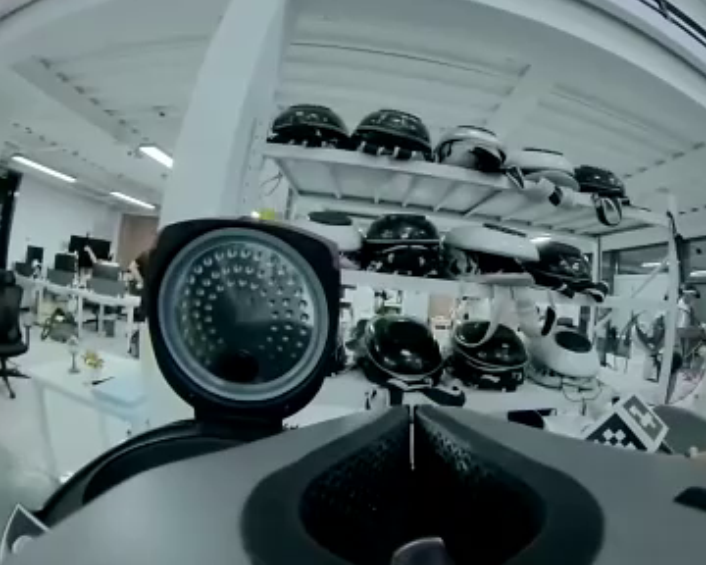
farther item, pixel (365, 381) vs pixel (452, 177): pixel (365, 381)
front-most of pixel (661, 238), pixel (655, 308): pixel (655, 308)
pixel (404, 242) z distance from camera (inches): 40
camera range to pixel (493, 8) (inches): 36
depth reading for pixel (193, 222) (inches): 15
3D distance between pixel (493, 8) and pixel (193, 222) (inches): 58
